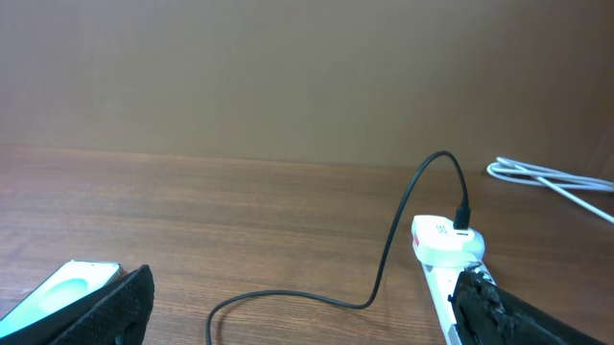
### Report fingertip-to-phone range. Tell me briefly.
345 millimeters from the fingertips.

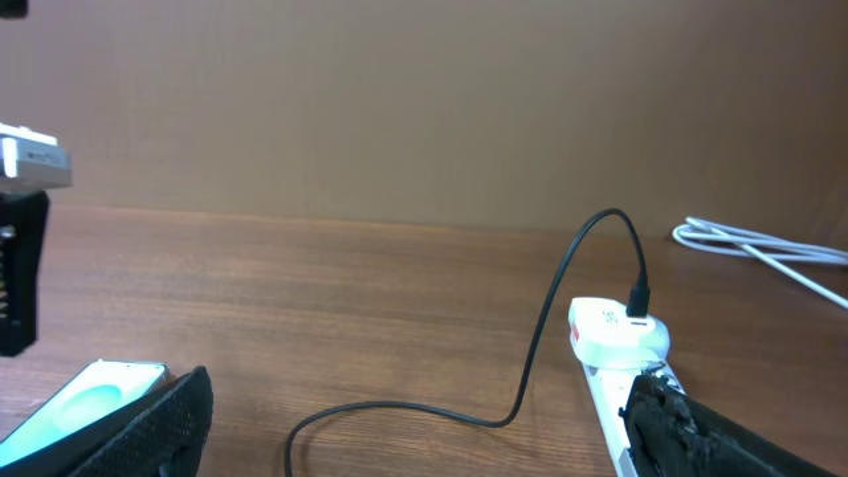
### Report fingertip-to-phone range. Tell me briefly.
345 millimeters from the fingertips.

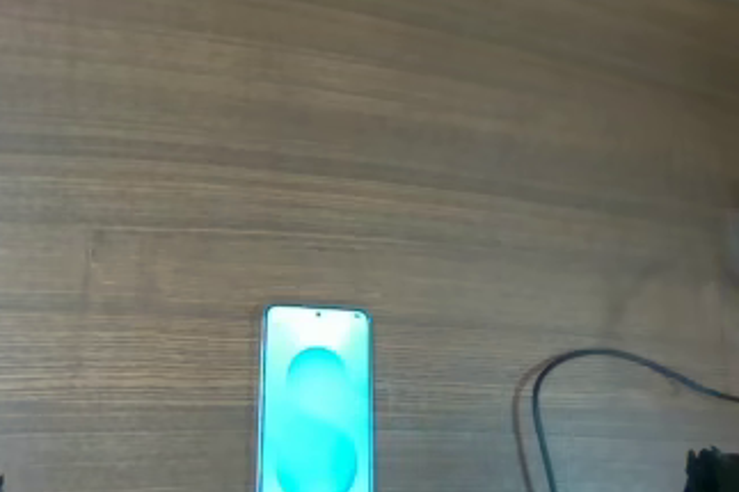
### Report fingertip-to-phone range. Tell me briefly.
371 millimeters from the fingertips.

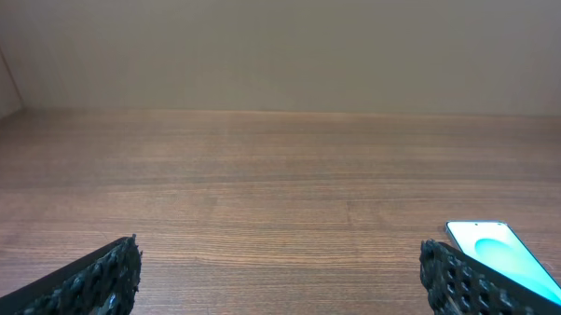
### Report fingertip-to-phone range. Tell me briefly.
317 millimeters from the fingertips.

